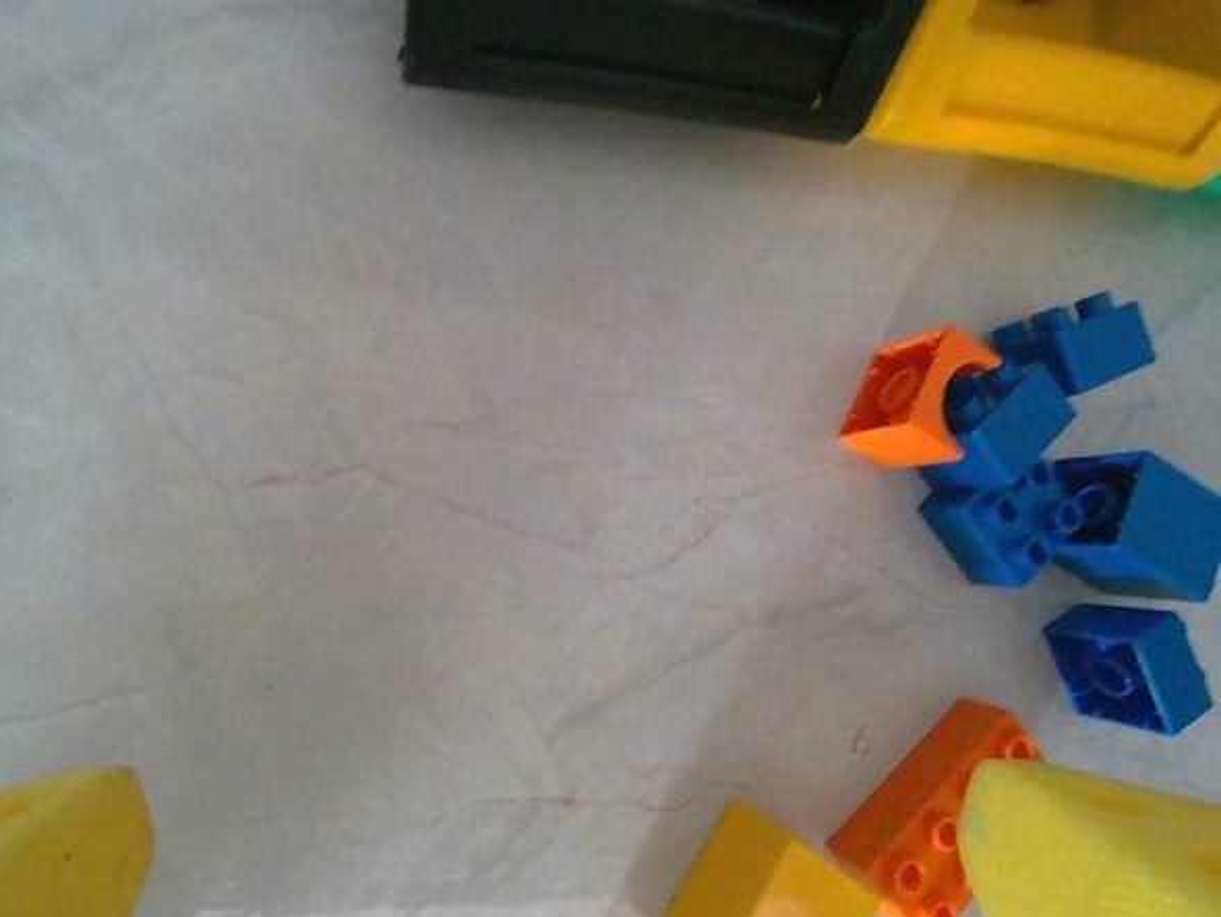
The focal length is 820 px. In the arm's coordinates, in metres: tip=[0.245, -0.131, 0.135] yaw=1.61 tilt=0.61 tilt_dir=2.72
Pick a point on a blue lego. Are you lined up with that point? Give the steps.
Blue lego: pixel (1130, 671)
Spot straight below the gripper: (412, 677)
Offset right in the image ≈ 0.205 m
Offset up in the image ≈ -0.004 m
Image right, in the arm's axes = (cos(yaw), sin(yaw)) = (cos(1.61), sin(1.61)) = (-0.039, 0.999)
Image up, in the arm's axes = (-sin(yaw), cos(yaw)) = (-0.999, -0.039)
Move = offset right × image right + offset up × image up = 0.205 × (-0.039, 0.999) + (-0.004) × (-0.999, -0.039) = (-0.004, 0.205) m
Target = tip + move = (0.245, -0.131) + (-0.004, 0.205) = (0.241, 0.074) m
Distance to move = √((-0.004)² + 0.205²) = 0.205 m
Lined up (within 0.02 m)? 0.205 ≥ 0.02, so no
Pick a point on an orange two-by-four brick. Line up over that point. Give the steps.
Orange two-by-four brick: pixel (897, 425)
Spot straight below the gripper: (412, 677)
Offset right in the image ≈ 0.124 m
Offset up in the image ≈ 0.064 m
Image right, in the arm's axes = (cos(yaw), sin(yaw)) = (cos(1.61), sin(1.61)) = (-0.039, 0.999)
Image up, in the arm's axes = (-sin(yaw), cos(yaw)) = (-0.999, -0.039)
Move = offset right × image right + offset up × image up = 0.124 × (-0.039, 0.999) + 0.064 × (-0.999, -0.039) = (-0.069, 0.121) m
Target = tip + move = (0.245, -0.131) + (-0.069, 0.121) = (0.176, -0.010) m
Distance to move = √((-0.069)² + 0.121²) = 0.139 m
Lined up before the move (within 0.02 m)? 0.139 ≥ 0.02, so no
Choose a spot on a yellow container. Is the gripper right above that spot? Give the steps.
Yellow container: pixel (1081, 83)
Spot straight below the gripper: (412, 677)
Offset right in the image ≈ 0.168 m
Offset up in the image ≈ 0.155 m
Image right, in the arm's axes = (cos(yaw), sin(yaw)) = (cos(1.61), sin(1.61)) = (-0.039, 0.999)
Image up, in the arm's axes = (-sin(yaw), cos(yaw)) = (-0.999, -0.039)
Move = offset right × image right + offset up × image up = 0.168 × (-0.039, 0.999) + 0.155 × (-0.999, -0.039) = (-0.161, 0.162) m
Target = tip + move = (0.245, -0.131) + (-0.161, 0.162) = (0.084, 0.031) m
Distance to move = √((-0.161)² + 0.162²) = 0.228 m
Lined up (within 0.02 m)? 0.228 ≥ 0.02, so no
